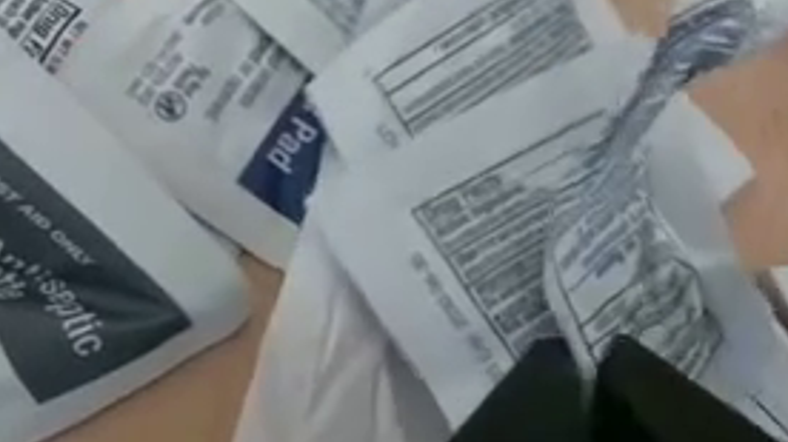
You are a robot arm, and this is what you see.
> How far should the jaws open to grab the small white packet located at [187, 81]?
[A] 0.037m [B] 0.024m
[B] 0.024m
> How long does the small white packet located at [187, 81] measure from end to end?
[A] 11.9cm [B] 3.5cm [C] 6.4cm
[B] 3.5cm
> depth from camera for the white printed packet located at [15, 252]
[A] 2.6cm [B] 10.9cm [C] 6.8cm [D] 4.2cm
[B] 10.9cm
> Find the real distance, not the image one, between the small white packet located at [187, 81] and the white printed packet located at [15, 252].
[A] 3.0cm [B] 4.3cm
[A] 3.0cm
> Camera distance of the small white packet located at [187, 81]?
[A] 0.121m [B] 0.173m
[A] 0.121m
